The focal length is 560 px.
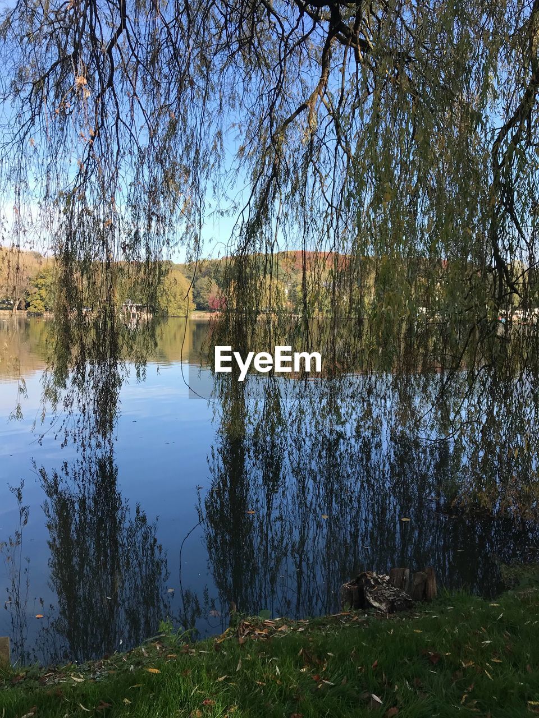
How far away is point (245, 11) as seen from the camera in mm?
4551

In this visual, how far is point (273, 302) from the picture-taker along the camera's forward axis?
5.00m

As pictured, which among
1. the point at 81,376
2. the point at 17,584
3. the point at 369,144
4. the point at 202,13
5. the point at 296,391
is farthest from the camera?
the point at 296,391

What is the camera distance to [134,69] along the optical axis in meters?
4.35

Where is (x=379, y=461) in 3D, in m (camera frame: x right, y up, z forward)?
(1.23, -1.15, 6.32)

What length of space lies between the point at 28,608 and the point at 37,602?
0.08 m

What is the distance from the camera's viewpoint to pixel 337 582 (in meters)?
3.68

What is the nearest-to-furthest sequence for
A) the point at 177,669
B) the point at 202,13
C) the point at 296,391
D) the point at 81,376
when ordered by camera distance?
the point at 177,669, the point at 202,13, the point at 81,376, the point at 296,391

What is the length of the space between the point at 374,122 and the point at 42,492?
4381 mm

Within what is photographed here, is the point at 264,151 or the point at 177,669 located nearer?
the point at 177,669

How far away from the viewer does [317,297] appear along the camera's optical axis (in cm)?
394

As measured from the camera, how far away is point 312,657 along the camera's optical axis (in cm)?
213

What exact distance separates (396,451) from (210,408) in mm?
4170

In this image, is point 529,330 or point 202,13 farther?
point 202,13

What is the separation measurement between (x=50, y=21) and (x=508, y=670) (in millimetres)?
4757

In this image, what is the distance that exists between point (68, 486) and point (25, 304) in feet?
6.00

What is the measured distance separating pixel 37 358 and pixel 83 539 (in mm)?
10698

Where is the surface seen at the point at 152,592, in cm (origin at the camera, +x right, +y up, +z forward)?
(-73, -146, 352)

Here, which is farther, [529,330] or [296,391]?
[296,391]

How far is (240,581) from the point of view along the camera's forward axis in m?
3.70

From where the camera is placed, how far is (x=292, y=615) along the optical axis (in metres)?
3.25

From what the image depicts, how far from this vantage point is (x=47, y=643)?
293 cm

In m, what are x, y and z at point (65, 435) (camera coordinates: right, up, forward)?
(-2.50, -0.93, 6.94)
